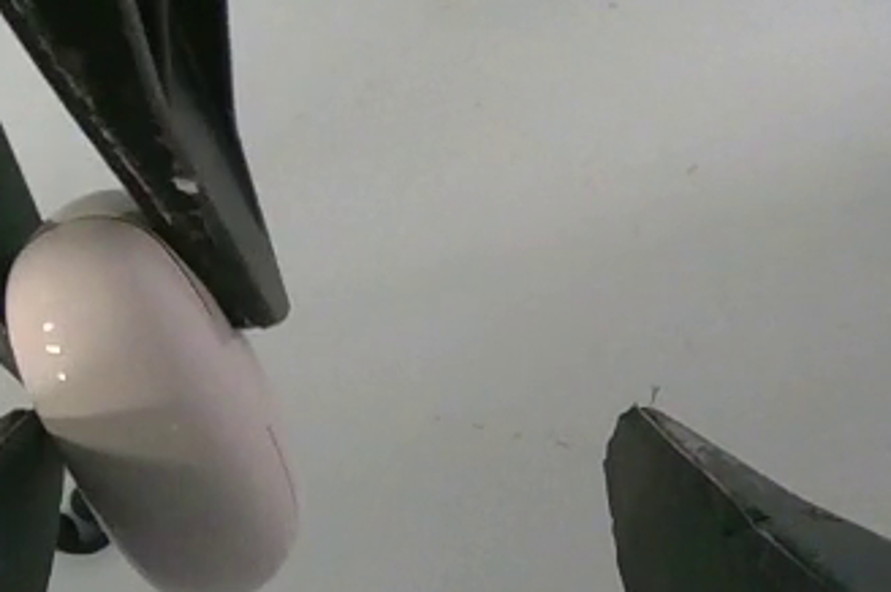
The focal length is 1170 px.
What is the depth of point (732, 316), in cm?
44.1
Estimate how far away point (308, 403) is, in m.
0.431
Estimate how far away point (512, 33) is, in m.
0.471
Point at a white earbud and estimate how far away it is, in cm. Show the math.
Pixel: (142, 376)
Edge pixels: (55, 216), (256, 588)
Apparent span = sqrt((256 - 55)^2 + (588 - 216)^2) = 423 px
True span ≈ 5.3 cm
Depth = focal length * true span / apparent span = 1170 * 5.3 / 423 = 14.7 cm
